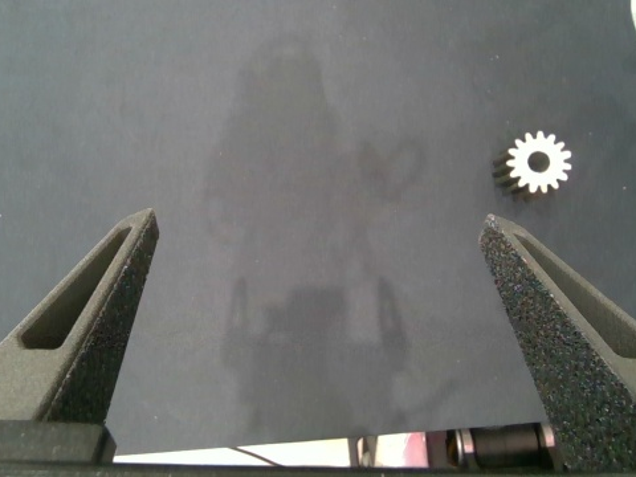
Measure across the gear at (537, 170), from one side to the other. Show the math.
Physical size ≈ 3.8 cm
Opposite edges: (514, 148), (556, 187)
Size in the image = √((556 − 514)² + (187 − 148)²) = 57 px
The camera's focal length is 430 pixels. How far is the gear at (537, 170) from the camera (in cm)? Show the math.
Distance = focal length × physical size ÷ size in the image = 430 × 3.8 ÷ 57 = 28.7 cm
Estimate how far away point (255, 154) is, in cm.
32.9
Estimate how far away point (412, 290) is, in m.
0.31
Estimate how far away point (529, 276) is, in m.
0.10
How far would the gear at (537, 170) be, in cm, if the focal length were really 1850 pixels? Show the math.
Distance = focal length × physical size ÷ size in the image = 1850 × 3.8 ÷ 57 = 123.3 cm
